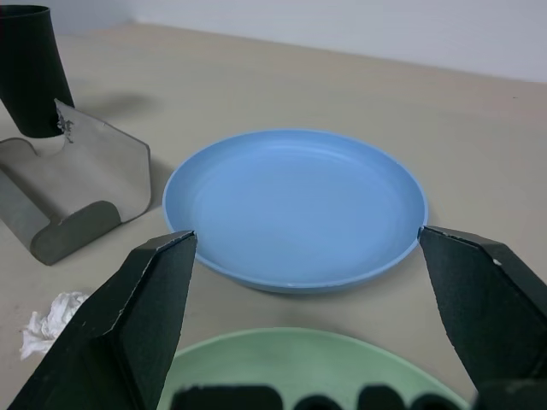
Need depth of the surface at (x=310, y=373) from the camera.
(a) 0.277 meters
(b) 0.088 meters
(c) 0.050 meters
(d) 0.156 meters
(d)
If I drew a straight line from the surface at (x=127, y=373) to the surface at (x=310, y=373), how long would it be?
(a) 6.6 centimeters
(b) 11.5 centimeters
(b)
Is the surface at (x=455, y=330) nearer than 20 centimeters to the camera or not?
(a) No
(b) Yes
(b)
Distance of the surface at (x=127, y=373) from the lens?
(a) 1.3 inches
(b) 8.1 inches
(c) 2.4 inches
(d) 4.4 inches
(c)
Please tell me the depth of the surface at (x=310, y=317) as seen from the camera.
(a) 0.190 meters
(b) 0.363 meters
(a)
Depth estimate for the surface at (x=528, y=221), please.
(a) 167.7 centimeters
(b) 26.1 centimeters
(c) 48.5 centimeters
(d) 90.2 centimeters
(b)
